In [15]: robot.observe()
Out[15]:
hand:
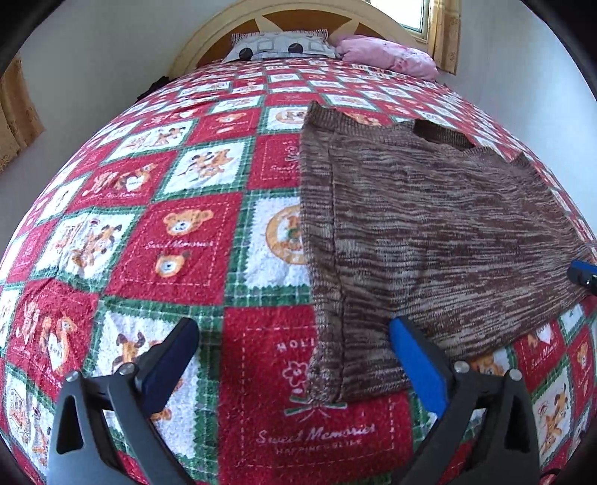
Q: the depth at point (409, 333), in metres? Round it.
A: 0.08
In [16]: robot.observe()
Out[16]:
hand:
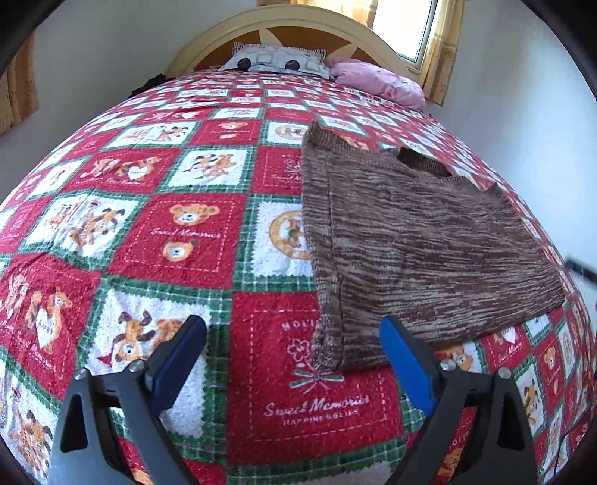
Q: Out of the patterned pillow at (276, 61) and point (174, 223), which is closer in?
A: point (174, 223)
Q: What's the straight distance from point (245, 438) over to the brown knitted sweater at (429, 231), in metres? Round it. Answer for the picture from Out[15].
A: 0.15
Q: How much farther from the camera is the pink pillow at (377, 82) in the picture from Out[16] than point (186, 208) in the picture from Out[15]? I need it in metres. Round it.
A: 0.76
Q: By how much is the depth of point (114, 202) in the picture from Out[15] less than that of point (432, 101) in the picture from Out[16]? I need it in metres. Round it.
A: 1.05
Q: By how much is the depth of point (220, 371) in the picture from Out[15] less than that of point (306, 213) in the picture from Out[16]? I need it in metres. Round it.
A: 0.06
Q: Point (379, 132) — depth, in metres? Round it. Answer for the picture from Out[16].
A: 0.39
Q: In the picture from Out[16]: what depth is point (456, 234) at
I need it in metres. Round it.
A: 0.19
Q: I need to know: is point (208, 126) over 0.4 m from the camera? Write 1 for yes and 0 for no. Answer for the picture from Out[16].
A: 0
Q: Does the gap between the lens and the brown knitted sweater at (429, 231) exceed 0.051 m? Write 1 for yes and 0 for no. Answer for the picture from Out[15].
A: 1
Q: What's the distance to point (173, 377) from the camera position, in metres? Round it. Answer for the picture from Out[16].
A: 0.07
